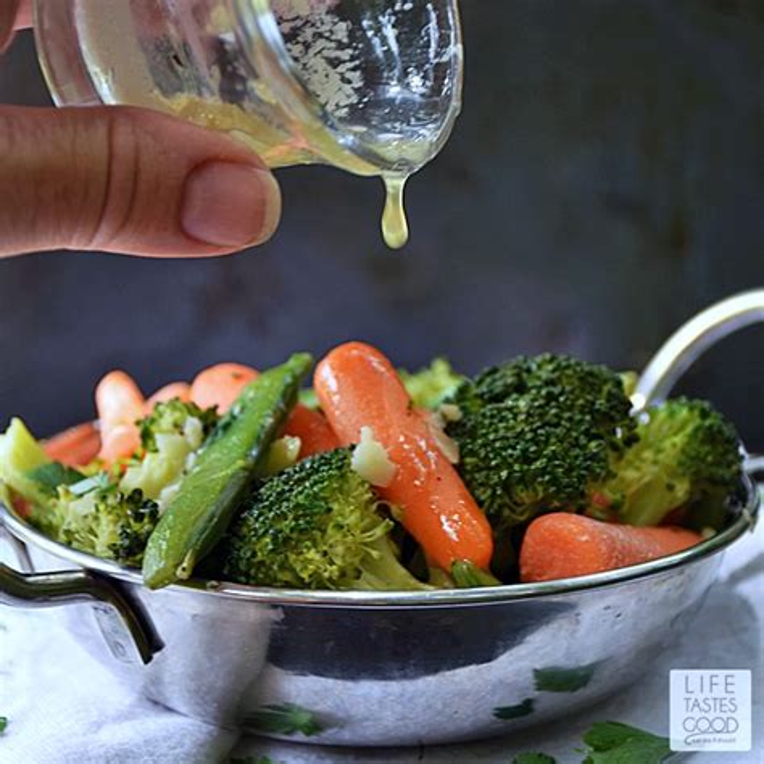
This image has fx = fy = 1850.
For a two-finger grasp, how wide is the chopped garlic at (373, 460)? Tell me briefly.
Approximately 0.8 cm.
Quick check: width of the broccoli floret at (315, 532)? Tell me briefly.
3.2 cm, roughly.
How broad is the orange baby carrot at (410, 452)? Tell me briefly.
Roughly 1.6 cm.
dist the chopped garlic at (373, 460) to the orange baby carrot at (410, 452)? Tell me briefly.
approx 1.2 cm
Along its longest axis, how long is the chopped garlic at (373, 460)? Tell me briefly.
I'd guess 1.4 cm.
